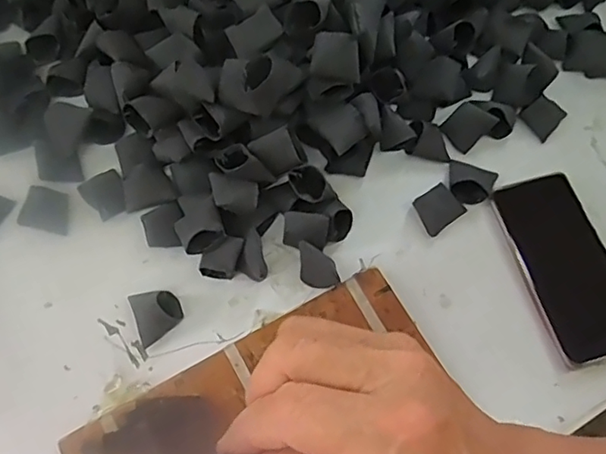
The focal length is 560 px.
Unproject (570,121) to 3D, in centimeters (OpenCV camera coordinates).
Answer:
(25.6, -10.1, 54.5)

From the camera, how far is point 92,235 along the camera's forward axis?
18.71 inches

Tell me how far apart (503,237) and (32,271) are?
1.306ft

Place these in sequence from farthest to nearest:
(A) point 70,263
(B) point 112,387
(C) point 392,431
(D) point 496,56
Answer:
1. (D) point 496,56
2. (A) point 70,263
3. (B) point 112,387
4. (C) point 392,431

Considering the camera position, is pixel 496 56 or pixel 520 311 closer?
pixel 520 311

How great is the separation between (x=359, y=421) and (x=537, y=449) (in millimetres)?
92

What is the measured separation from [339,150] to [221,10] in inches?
6.68

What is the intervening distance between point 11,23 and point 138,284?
0.991 feet

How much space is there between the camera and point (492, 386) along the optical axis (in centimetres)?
45.1

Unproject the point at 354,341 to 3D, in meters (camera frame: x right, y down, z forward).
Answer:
(0.018, 0.040, 0.194)

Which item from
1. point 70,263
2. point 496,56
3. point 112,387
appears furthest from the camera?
point 496,56

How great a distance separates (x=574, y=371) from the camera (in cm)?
44.5

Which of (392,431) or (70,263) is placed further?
(70,263)

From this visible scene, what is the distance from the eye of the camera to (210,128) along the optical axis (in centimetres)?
45.3

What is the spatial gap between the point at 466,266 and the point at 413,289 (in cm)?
4.9

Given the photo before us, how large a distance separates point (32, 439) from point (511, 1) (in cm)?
57.8

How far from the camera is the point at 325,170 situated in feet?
1.67

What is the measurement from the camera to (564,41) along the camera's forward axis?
0.55 meters

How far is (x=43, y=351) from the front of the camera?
1.436ft

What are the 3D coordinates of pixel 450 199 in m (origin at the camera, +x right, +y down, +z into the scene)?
(0.127, -0.023, 0.490)

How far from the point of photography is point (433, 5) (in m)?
0.55

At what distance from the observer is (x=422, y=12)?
549 millimetres

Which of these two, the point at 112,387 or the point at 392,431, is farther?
the point at 112,387
